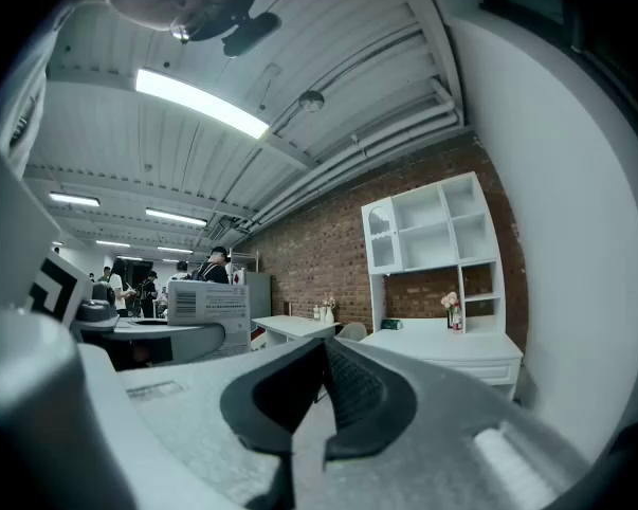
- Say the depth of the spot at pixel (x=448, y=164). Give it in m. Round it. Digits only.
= 1.21
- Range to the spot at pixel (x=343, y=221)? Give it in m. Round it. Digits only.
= 2.04
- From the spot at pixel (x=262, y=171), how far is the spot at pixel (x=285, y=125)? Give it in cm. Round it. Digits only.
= 88
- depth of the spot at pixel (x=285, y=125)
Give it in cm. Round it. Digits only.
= 155
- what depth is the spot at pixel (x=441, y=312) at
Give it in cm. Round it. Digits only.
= 117
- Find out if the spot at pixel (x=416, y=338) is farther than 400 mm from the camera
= Yes
